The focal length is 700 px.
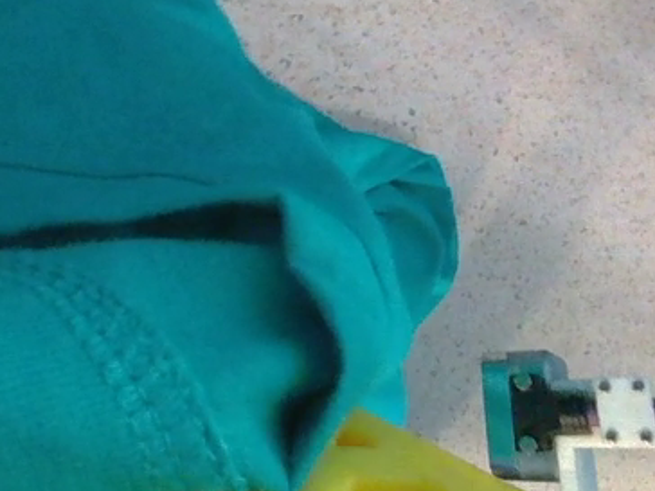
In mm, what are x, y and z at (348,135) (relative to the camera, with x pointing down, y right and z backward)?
(-47, 9, -300)

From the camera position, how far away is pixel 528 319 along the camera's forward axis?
0.424 metres

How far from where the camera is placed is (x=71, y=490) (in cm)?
6.2

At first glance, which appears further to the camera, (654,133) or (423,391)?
(654,133)

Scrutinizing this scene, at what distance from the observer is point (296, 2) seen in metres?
0.318

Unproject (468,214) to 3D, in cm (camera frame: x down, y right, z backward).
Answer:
(-1.7, 7.7, -39.2)

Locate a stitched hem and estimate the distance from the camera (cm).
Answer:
[119,367], 6.2 cm

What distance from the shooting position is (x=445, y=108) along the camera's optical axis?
1.260 ft

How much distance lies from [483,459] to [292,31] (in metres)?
0.246

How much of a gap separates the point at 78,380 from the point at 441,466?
0.038 meters

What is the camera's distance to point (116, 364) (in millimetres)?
62

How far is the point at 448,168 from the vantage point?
383 millimetres

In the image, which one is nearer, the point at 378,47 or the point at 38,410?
the point at 38,410

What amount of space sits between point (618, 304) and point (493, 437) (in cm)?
30.2

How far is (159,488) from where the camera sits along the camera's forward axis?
0.064 metres

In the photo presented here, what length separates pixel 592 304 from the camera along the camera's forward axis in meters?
0.472
